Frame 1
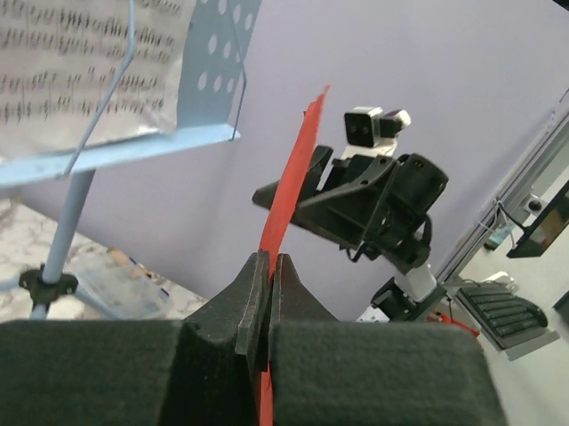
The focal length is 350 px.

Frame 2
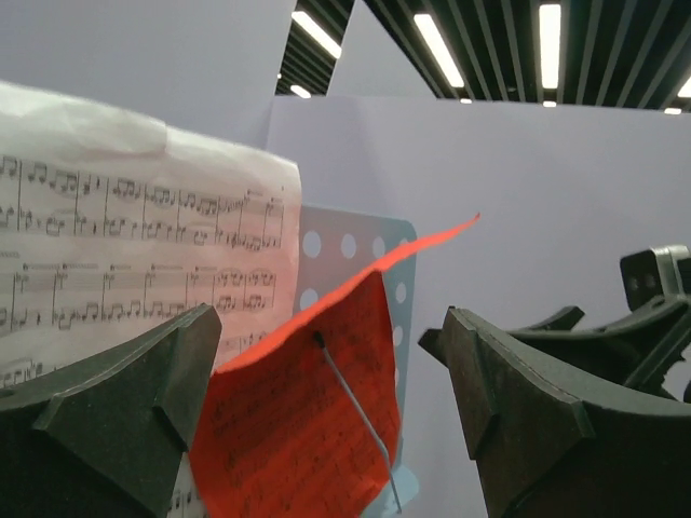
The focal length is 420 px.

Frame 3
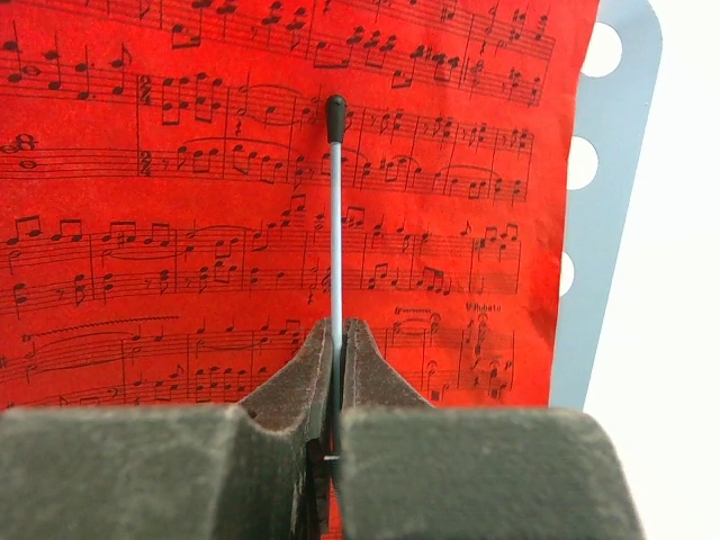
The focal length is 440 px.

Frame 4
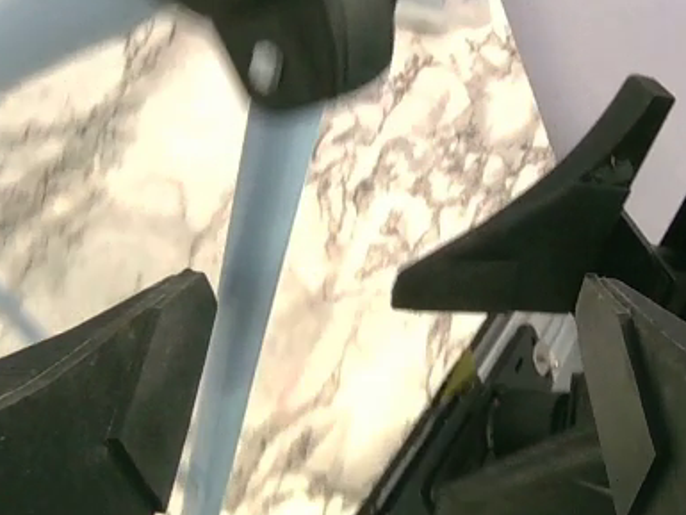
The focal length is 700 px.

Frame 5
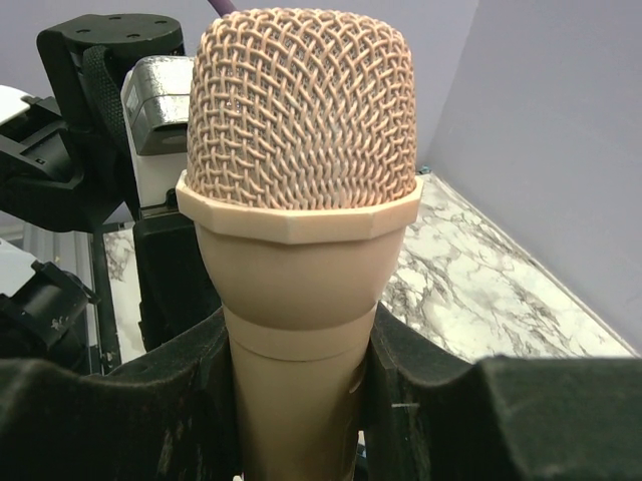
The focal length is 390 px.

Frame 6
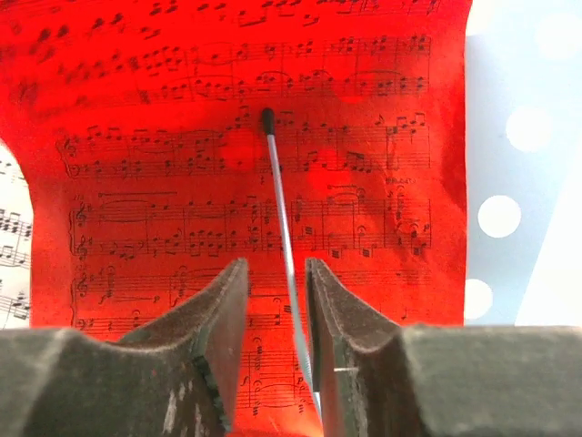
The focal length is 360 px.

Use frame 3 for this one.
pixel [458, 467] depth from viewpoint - 3 cm
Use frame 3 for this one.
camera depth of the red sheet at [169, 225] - 14 cm
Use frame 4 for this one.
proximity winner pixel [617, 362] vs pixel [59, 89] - Pixel [617, 362]
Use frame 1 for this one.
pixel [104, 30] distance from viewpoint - 25 cm
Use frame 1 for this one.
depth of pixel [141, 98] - 31 cm
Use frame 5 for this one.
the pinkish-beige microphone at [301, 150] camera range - 7 cm
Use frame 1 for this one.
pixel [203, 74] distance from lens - 41 cm
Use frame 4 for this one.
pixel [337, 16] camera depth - 10 cm
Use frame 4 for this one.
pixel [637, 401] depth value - 11 cm
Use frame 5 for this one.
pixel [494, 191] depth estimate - 82 cm
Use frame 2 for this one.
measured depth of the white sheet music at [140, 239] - 21 cm
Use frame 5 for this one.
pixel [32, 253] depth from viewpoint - 60 cm
